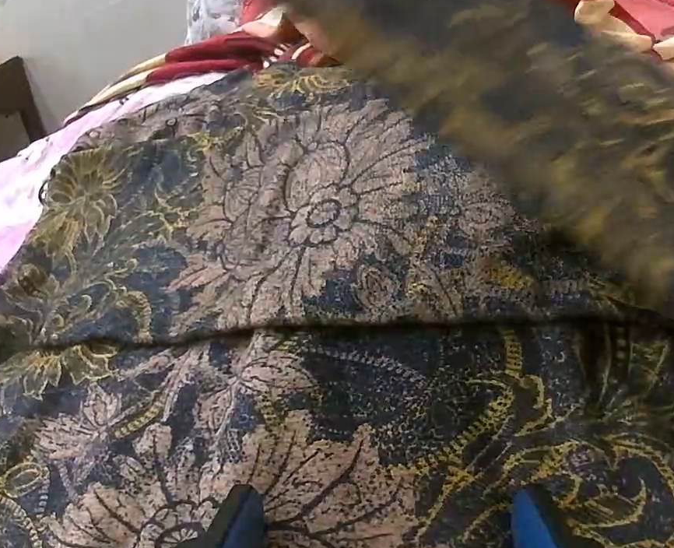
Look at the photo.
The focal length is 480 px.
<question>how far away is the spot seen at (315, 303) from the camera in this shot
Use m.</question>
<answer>0.162 metres</answer>
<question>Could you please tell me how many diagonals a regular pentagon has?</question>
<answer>Five diagonals</answer>
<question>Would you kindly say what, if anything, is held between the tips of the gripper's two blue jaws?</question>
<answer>Nothing appears to be held between the tips of the jaws.</answer>
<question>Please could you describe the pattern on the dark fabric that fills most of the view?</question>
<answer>Large flowers and leafy swirls</answer>
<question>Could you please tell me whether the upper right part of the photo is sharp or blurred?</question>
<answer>Blurred by motion</answer>
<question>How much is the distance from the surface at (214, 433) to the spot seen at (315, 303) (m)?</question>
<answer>0.054 metres</answer>
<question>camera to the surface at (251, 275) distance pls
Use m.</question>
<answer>0.185 metres</answer>
